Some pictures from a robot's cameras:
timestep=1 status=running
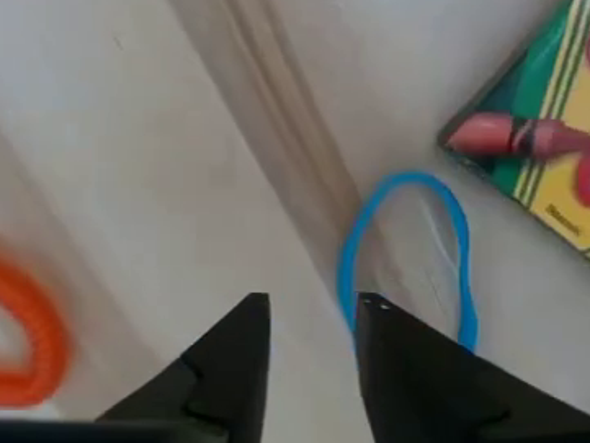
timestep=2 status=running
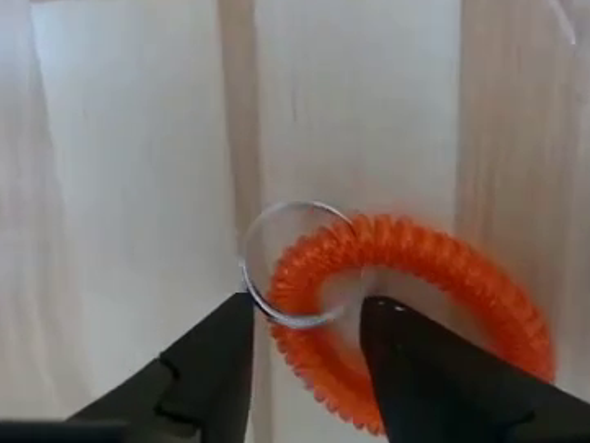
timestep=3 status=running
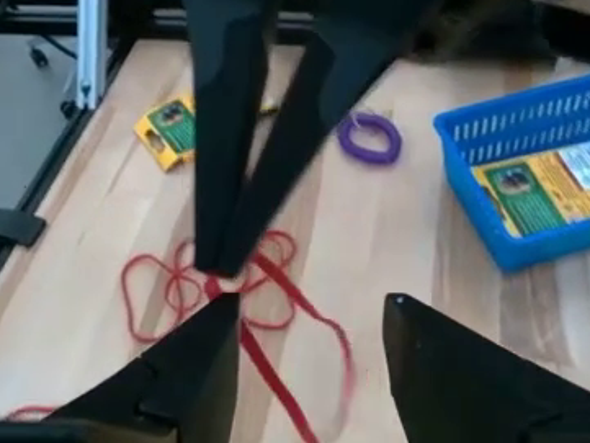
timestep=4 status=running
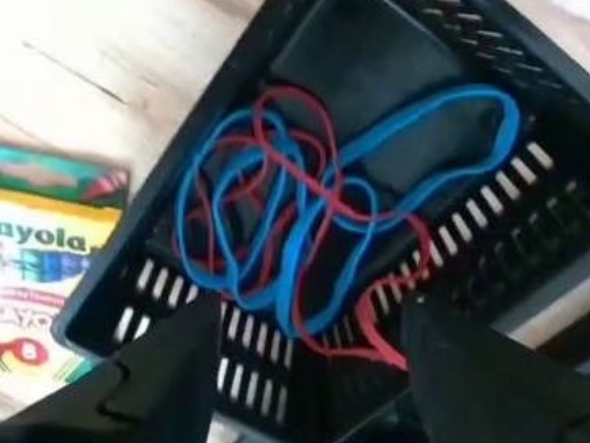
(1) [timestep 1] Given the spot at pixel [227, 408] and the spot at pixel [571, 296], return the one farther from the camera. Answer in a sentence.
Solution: Comparing how far the spot at pixel [227, 408] and the spot at pixel [571, 296] are from the camera, the farther is the spot at pixel [571, 296].
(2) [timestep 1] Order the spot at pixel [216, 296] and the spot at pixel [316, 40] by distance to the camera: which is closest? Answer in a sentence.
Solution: Of the spot at pixel [216, 296] and the spot at pixel [316, 40], nearest the camera position is the spot at pixel [316, 40].
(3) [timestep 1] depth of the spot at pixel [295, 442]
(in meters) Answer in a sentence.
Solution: From the lens, the spot at pixel [295, 442] is about 0.163 m away.
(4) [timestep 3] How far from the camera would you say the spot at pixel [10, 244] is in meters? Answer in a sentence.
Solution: The spot at pixel [10, 244] sits 0.412 m from the camera.
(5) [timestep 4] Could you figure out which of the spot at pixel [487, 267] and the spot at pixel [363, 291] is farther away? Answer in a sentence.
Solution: Between the spot at pixel [487, 267] and the spot at pixel [363, 291], the object deeper in the scene is the spot at pixel [363, 291].
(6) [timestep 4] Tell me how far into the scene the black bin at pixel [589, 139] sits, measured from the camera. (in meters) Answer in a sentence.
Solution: The distance from the camera to the black bin at pixel [589, 139] is 0.160 m.
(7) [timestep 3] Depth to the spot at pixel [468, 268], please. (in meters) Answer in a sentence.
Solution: The spot at pixel [468, 268] appears at a camera distance of 0.367 m.
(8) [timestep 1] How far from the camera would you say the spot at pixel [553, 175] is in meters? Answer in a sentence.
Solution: The spot at pixel [553, 175] sits 0.127 m from the camera.
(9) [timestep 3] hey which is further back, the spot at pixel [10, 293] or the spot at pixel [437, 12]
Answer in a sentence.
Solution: Comparing the spot at pixel [437, 12] and the spot at pixel [10, 293], the more distant object is the spot at pixel [10, 293].
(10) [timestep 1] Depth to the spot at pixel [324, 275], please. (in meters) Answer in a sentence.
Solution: The depth of the spot at pixel [324, 275] is 0.146 m.
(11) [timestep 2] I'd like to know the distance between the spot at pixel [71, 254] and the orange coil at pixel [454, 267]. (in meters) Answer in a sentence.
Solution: The real-world distance between the spot at pixel [71, 254] and the orange coil at pixel [454, 267] is approximately 0.066 m.
